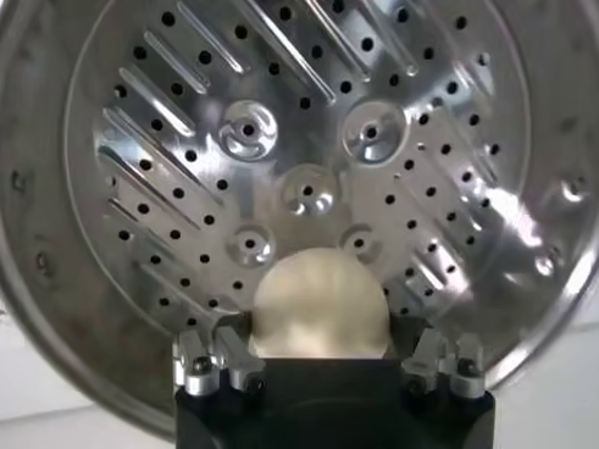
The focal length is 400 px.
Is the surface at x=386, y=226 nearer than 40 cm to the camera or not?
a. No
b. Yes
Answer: b
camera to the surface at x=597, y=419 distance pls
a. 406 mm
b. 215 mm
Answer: a
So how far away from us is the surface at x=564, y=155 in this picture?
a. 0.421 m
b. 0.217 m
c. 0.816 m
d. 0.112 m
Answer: b
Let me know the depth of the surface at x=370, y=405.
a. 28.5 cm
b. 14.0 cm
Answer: b
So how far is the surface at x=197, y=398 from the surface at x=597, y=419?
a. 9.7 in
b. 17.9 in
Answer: b
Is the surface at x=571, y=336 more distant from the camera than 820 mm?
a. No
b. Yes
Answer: a
